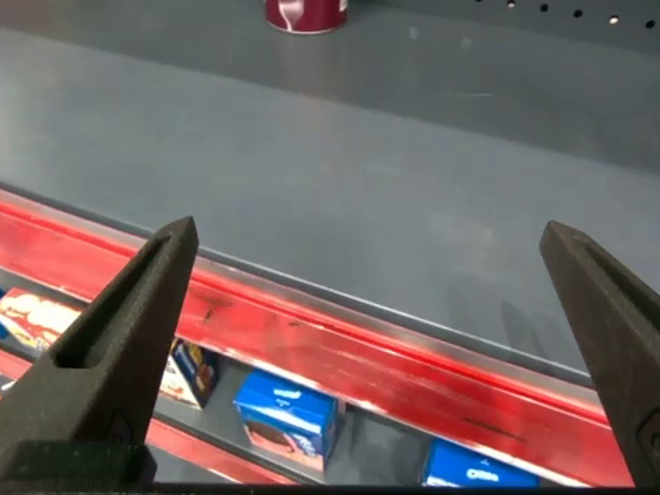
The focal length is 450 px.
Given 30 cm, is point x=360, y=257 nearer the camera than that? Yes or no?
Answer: Yes
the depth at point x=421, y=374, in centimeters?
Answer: 17.1 cm or so.
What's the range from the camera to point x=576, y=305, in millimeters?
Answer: Approximately 105 mm.
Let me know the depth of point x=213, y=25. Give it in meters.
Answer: About 0.348 m from the camera.
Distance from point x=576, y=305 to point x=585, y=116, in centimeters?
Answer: About 18.9 cm apart.
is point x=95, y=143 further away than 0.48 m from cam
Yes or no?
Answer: No
